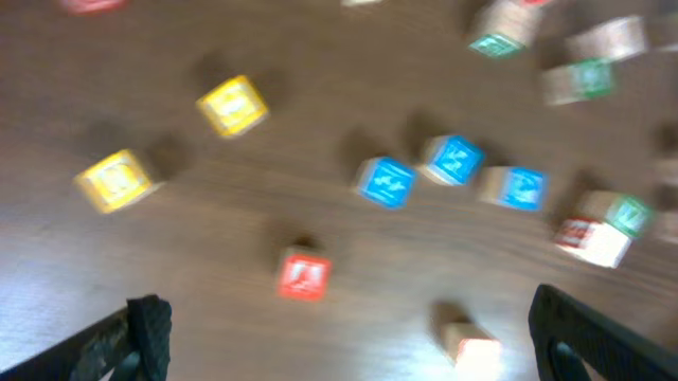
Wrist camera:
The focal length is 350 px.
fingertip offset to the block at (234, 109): 7.2 centimetres left; 1.8 centimetres up; 16.7 centimetres forward
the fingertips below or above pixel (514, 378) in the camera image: above
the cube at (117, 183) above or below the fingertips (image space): above
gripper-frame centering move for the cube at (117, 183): 14.8 centimetres left; 2.4 centimetres down
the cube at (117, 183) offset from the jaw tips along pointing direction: 13.6 centimetres
